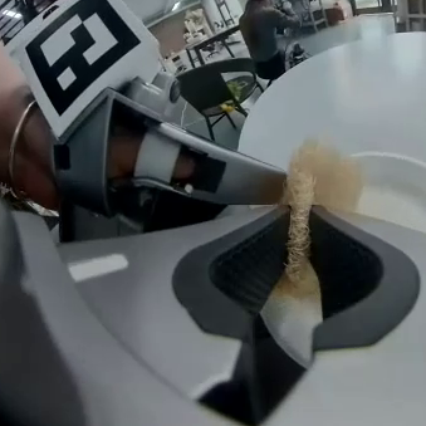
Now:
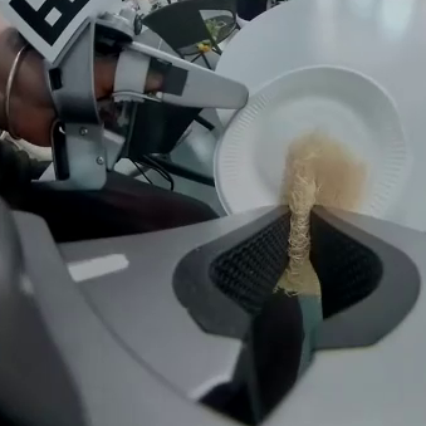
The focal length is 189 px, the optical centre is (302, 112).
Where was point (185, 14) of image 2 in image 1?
[208, 77]
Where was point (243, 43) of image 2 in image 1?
[267, 107]
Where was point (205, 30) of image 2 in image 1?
[227, 91]
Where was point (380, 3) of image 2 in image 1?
[391, 48]
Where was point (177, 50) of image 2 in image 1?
[203, 113]
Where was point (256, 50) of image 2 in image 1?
[279, 113]
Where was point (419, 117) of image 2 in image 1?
out of view
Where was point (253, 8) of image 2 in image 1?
[272, 68]
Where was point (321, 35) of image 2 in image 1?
[342, 91]
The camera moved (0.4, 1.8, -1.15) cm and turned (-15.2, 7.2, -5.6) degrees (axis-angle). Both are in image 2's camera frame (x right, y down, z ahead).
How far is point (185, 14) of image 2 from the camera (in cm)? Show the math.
Same point in image 1: (208, 77)
Lens distortion: too large to triangulate
Estimated depth ≈ 77.4 cm
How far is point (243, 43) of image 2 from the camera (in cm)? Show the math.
Same point in image 1: (267, 107)
Lens distortion: small
Without the rotation = (267, 107) rotated by (15.2, -7.2, 5.6) degrees = (243, 49)
Parallax in y = 49 - 43 = 6 px, too small to triangulate
Estimated depth ≈ 30.7 cm
